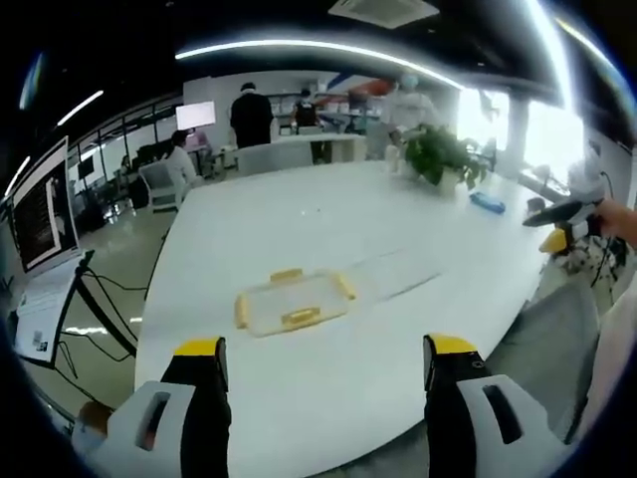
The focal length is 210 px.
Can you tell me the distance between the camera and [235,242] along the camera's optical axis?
1.671 feet

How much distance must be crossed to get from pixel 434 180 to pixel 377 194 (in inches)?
10.61

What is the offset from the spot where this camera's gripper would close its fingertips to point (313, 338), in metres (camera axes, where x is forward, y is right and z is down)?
(0.166, -0.015, 0.097)

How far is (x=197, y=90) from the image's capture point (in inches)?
124.66

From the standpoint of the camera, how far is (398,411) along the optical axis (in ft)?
0.608

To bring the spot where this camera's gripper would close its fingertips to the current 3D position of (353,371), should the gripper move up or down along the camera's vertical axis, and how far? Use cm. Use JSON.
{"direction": "down", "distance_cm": 12.8}

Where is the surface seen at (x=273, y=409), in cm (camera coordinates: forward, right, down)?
(19.3, -6.4, 21.2)

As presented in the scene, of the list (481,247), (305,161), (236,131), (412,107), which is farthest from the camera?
(236,131)

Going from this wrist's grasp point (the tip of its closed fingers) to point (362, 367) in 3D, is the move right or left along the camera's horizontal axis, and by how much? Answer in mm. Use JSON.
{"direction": "right", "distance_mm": 54}

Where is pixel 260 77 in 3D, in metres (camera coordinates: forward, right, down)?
(3.642, -1.486, -3.718)

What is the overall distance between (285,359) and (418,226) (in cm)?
49.5

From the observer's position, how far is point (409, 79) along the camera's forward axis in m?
1.278

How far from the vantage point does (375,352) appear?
26.7cm

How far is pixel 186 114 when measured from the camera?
1.913m

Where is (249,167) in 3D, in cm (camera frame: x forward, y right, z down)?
(106.3, -41.4, -39.0)

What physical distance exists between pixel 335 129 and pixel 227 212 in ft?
15.773

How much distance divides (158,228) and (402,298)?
3.080 meters

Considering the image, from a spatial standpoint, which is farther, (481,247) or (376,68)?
(376,68)

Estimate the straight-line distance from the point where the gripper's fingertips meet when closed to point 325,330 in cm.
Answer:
20.1

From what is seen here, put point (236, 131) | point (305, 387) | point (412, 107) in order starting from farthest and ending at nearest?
point (236, 131), point (412, 107), point (305, 387)

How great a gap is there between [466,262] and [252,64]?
17.135 feet

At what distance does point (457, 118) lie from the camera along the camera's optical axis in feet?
12.786

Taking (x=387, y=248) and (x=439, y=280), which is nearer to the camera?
(x=439, y=280)

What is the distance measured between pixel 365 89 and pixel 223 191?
17.849 ft

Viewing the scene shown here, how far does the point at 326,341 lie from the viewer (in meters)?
0.286

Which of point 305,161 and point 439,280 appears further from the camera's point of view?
point 305,161

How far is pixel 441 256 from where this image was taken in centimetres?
45.0
